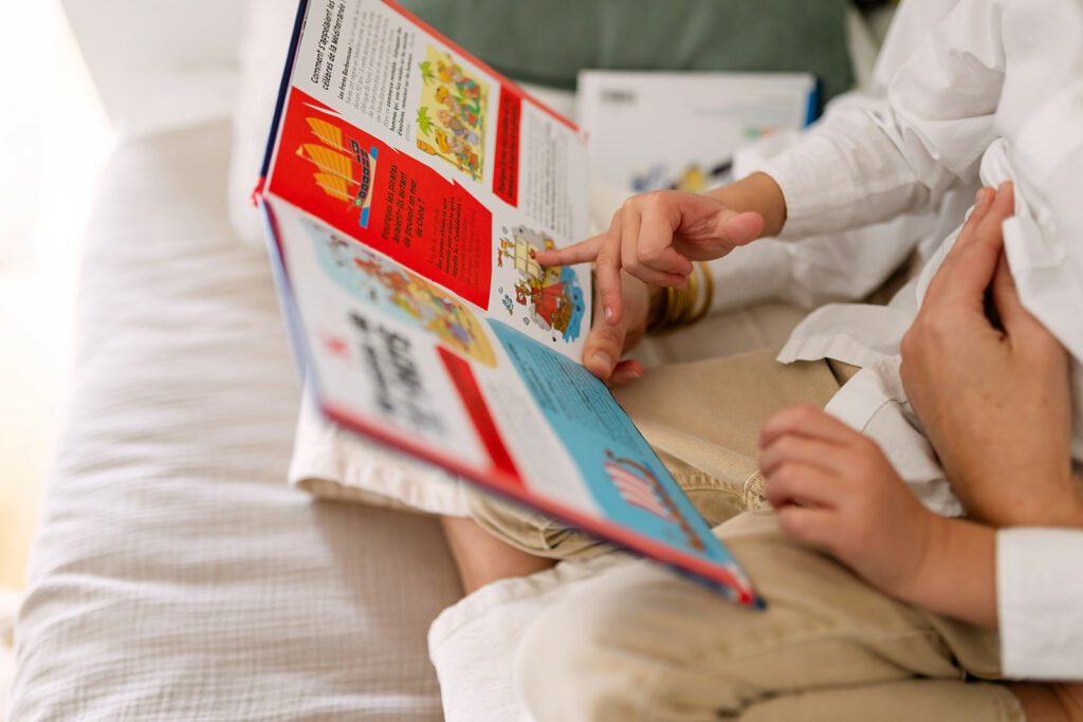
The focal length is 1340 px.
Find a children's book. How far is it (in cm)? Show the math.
Location: (684, 123)
Endpoints: (589, 137), (817, 100)
Apparent size = √((817 - 589)² + (137 - 100)²) = 231 px
True size ≈ 19.0 cm
Depth = focal length · true size / apparent size = 1340 · 19.0 / 231 = 110.2 cm
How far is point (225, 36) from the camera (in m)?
1.254
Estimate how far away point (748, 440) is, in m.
0.732
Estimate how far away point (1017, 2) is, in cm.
69.5
